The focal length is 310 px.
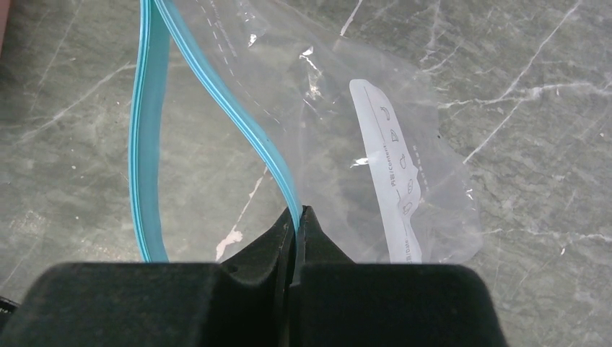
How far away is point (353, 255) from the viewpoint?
31.1cm

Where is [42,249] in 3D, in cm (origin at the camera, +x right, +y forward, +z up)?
(-23.0, 26.5, -6.6)

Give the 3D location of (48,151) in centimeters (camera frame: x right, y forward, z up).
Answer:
(-23.1, 27.2, 1.8)

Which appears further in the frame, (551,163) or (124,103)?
(551,163)

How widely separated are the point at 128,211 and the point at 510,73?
0.432 m

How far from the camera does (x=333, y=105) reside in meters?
0.320

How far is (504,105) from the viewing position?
1.170 ft

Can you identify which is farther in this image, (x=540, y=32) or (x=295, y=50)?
(x=540, y=32)

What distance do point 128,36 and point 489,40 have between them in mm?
386

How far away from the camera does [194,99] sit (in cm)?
29.7

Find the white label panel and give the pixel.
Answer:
[392,181]

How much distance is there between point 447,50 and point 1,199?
45.4 cm

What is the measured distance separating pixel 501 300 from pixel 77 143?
0.448 m

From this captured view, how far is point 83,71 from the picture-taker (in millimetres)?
282

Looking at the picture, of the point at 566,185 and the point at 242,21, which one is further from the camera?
the point at 566,185

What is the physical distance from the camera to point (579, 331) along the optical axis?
348mm

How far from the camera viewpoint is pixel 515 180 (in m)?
0.351

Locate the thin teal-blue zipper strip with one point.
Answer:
(138, 144)

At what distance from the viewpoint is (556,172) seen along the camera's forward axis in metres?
0.361
